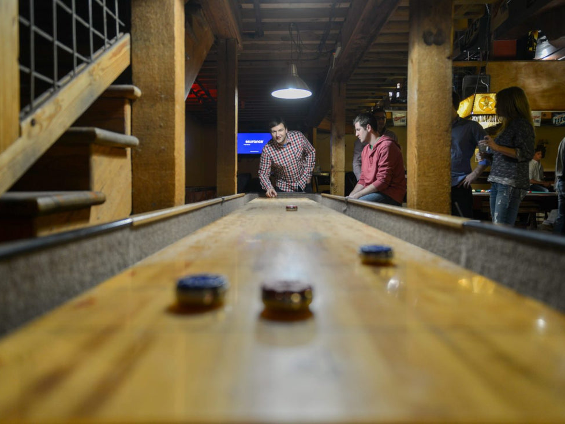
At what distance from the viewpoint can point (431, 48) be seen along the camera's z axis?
304cm

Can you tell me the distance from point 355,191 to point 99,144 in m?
3.44

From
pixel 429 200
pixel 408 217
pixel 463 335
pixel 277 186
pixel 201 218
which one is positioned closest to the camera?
pixel 463 335

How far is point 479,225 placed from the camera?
4.12 feet

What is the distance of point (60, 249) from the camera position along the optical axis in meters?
0.92

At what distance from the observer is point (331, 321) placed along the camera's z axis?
0.75 meters

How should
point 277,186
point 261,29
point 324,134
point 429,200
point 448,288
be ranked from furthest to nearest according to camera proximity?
1. point 324,134
2. point 277,186
3. point 261,29
4. point 429,200
5. point 448,288

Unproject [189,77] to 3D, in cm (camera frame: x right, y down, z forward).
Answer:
(-107, -156, 442)

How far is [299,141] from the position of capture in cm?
670

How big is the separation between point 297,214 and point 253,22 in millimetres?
4036

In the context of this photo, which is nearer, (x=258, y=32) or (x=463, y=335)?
(x=463, y=335)

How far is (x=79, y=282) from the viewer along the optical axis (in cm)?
98

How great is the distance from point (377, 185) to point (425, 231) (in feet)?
8.53

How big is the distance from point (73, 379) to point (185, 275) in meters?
0.57

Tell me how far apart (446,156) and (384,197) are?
126 cm

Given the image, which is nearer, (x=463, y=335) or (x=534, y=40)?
(x=463, y=335)

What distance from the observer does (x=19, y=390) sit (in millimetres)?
498

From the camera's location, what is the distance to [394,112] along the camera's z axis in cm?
974

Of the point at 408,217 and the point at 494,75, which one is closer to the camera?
the point at 408,217

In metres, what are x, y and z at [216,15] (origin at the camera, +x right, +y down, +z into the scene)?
(-0.80, -2.37, 4.63)

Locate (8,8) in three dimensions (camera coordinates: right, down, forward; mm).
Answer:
(-1051, -779, 1469)

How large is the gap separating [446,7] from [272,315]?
3.18 metres

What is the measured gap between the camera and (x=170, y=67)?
8.47 ft
